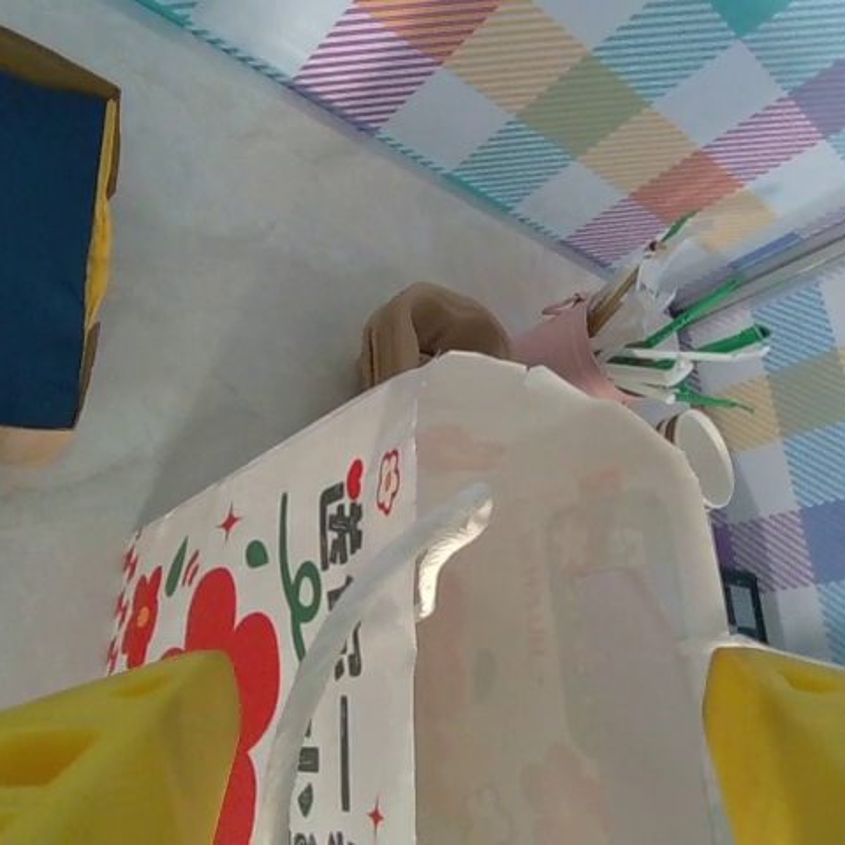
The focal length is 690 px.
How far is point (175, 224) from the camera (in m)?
0.443
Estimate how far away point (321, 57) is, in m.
0.553
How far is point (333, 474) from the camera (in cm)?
20.4
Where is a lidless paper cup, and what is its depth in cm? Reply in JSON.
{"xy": [708, 458], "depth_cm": 60.6}
